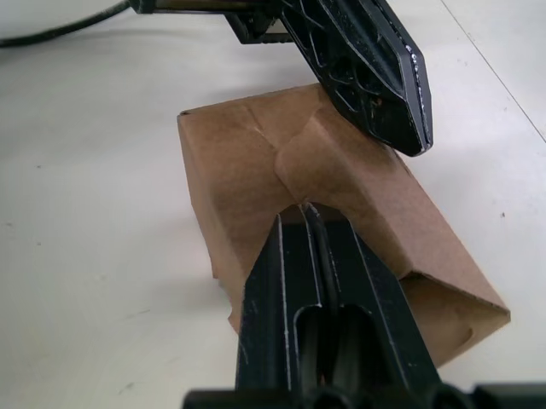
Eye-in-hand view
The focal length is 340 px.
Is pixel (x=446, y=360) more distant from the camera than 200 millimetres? Nope
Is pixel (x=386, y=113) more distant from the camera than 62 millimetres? Yep
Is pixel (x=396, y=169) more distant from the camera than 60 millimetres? Yep
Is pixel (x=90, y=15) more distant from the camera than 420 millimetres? Nope
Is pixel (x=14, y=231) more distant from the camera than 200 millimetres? Nope
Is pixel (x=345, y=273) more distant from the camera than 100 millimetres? Nope
